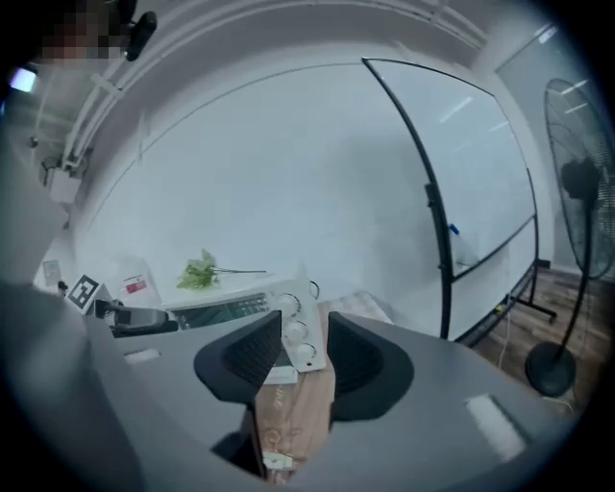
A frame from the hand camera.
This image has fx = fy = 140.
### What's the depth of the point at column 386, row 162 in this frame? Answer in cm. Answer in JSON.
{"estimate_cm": 61.0}

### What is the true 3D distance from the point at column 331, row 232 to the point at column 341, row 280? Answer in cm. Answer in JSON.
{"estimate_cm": 23.3}

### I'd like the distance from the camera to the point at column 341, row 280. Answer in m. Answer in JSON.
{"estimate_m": 0.665}

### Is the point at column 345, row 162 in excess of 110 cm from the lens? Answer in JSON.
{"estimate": false}

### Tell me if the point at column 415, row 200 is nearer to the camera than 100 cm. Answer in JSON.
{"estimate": true}

